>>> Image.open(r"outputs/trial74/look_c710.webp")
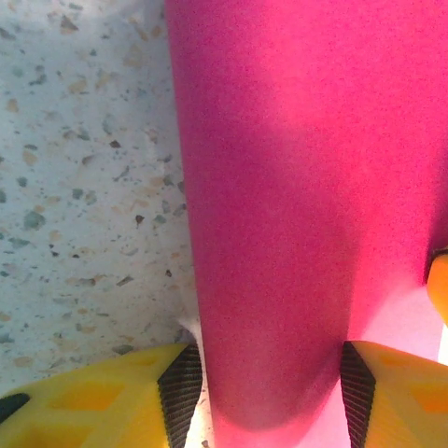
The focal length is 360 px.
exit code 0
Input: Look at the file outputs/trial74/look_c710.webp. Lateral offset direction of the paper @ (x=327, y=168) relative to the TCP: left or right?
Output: right
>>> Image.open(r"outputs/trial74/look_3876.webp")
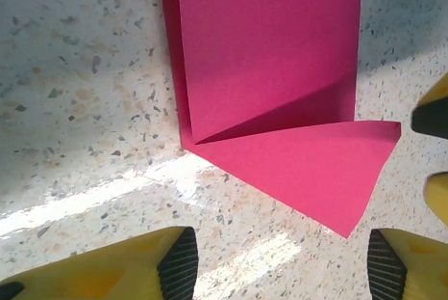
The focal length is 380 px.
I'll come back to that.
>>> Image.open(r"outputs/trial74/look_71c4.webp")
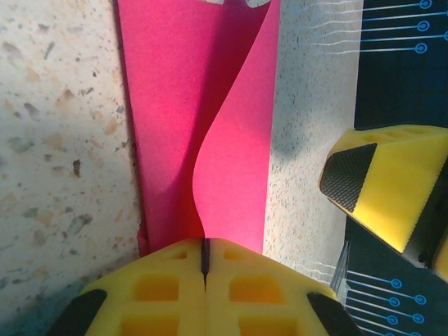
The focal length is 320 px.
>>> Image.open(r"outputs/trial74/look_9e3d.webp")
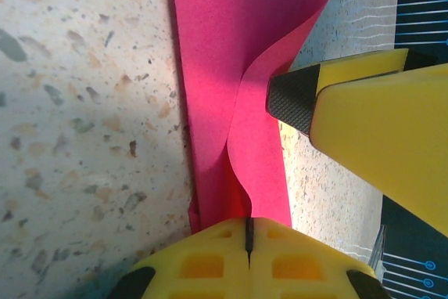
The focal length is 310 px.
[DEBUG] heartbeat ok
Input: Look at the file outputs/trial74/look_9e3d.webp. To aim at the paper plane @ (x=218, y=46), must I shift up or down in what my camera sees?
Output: up
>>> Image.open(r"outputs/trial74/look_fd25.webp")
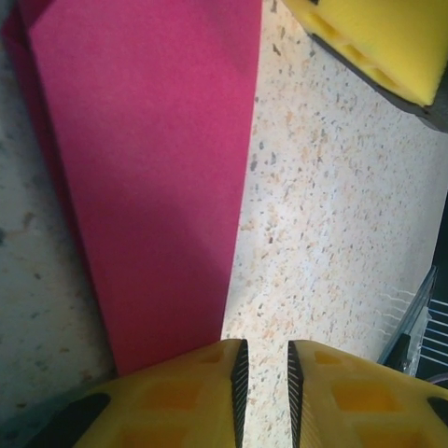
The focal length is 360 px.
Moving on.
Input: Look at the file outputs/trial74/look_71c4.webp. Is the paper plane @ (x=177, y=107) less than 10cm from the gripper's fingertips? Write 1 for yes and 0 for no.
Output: 1
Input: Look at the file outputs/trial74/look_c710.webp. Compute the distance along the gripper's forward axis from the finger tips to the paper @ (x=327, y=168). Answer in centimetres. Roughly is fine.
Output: ~1cm
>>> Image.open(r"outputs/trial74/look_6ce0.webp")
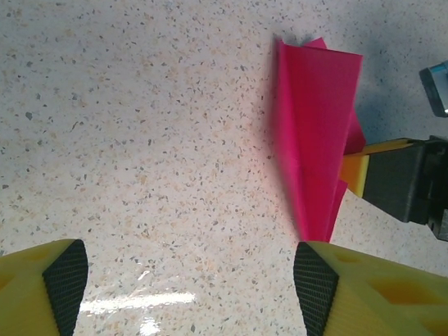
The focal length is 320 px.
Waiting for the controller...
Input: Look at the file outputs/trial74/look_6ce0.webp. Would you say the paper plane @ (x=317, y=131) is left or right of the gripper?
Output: right
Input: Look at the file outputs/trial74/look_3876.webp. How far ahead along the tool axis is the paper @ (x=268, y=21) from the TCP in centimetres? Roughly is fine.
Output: ~8cm
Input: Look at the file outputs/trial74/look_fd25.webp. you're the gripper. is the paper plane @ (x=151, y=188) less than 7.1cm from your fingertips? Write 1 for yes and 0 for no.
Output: 1
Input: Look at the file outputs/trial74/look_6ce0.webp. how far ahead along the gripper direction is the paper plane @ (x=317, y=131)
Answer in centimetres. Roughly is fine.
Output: ~16cm
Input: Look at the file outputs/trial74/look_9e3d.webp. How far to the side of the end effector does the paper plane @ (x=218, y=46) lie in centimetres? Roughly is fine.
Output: left by 1cm
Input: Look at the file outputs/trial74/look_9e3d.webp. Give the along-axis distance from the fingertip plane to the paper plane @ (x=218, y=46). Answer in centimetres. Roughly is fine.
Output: ~2cm
